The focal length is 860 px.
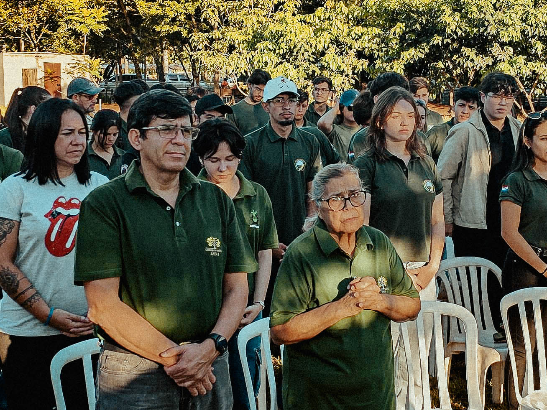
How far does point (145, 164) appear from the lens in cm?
290

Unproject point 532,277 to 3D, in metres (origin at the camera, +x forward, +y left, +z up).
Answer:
(5.00, -1.56, -0.43)

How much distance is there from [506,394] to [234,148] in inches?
111

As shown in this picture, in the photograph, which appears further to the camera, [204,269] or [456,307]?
[456,307]

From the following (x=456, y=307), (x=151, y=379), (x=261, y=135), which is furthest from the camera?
(x=261, y=135)

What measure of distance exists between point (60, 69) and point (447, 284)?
71.2ft

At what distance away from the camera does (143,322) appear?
282cm

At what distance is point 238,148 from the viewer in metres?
3.71

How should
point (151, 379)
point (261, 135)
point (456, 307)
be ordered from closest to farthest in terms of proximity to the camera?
point (151, 379) → point (456, 307) → point (261, 135)

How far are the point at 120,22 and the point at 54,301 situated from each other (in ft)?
106

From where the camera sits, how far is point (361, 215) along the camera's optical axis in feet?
10.3

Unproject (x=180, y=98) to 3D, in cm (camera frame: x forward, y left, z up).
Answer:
(286, 29, 35)

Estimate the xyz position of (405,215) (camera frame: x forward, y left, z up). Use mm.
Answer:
(4761, -747, -56)

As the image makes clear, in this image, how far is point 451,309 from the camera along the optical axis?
13.4 feet

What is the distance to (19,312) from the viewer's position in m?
3.82

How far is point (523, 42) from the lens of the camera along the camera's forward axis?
743 inches

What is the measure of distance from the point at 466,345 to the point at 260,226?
110 centimetres

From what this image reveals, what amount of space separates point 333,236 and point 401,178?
1.68 metres

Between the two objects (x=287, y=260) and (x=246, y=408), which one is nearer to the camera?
(x=287, y=260)

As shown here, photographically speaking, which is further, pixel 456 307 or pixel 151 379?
pixel 456 307

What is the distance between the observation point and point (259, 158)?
564 centimetres

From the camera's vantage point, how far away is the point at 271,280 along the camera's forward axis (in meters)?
5.23

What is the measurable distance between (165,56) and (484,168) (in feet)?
115
